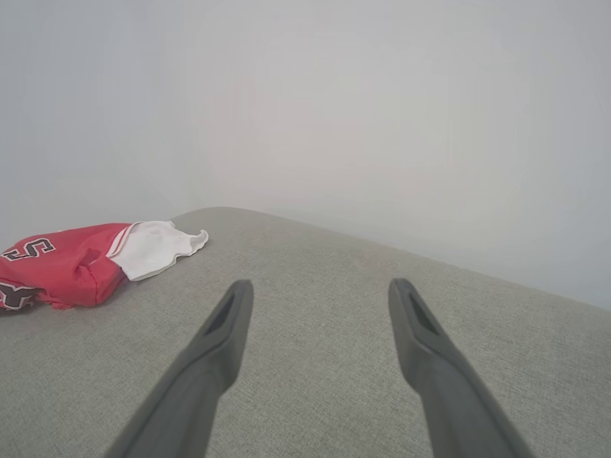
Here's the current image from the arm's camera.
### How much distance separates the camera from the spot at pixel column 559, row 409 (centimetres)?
22.9 centimetres

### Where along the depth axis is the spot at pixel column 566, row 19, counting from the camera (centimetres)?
37.2 centimetres

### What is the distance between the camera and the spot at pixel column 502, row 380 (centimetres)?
25.3 centimetres

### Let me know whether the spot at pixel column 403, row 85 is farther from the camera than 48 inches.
no

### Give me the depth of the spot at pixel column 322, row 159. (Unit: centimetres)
65.6 centimetres

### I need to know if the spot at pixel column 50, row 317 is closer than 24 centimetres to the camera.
no

